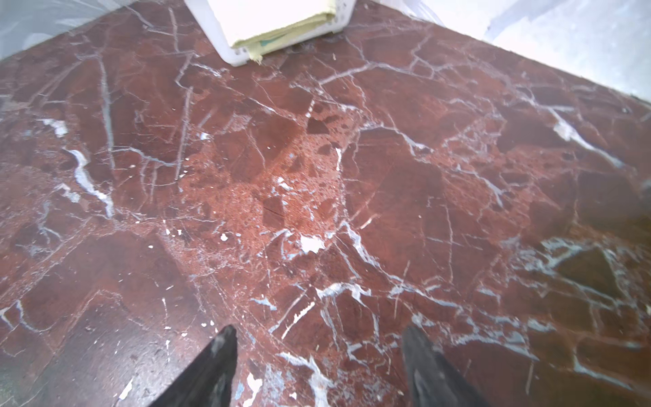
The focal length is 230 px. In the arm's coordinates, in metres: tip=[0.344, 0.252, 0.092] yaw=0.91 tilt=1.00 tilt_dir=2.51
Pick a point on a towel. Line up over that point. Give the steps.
Towel: pixel (263, 26)
Where the gripper would land: (319, 342)
Gap right in the picture ≈ -0.064 m
Gap up in the picture ≈ 0.317 m
Picture right, in the arm's axes = (cos(yaw), sin(yaw)) = (cos(0.91), sin(0.91)) = (0.614, 0.790)
Picture up, in the arm's axes = (-sin(yaw), cos(yaw)) = (-0.790, 0.614)
Move = gap right × picture right + gap up × picture up = -0.064 × (0.614, 0.790) + 0.317 × (-0.790, 0.614) = (-0.290, 0.144) m
Target = tip + move = (0.344, 0.252) + (-0.290, 0.144) = (0.054, 0.396) m
Distance to move = √((-0.290)² + 0.144²) = 0.324 m
Lined up before the move (within 0.02 m)? 0.324 ≥ 0.02, so no
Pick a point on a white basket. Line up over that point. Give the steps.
White basket: pixel (236, 57)
Where the gripper would land: (319, 342)
Gap right in the picture ≈ -0.106 m
Gap up in the picture ≈ 0.308 m
Picture right, in the arm's axes = (cos(yaw), sin(yaw)) = (cos(0.91), sin(0.91)) = (0.614, 0.790)
Picture up, in the arm's axes = (-sin(yaw), cos(yaw)) = (-0.790, 0.614)
Move = gap right × picture right + gap up × picture up = -0.106 × (0.614, 0.790) + 0.308 × (-0.790, 0.614) = (-0.308, 0.105) m
Target = tip + move = (0.344, 0.252) + (-0.308, 0.105) = (0.036, 0.357) m
Distance to move = √((-0.308)² + 0.105²) = 0.325 m
Lined up before the move (within 0.02 m)? 0.325 ≥ 0.02, so no
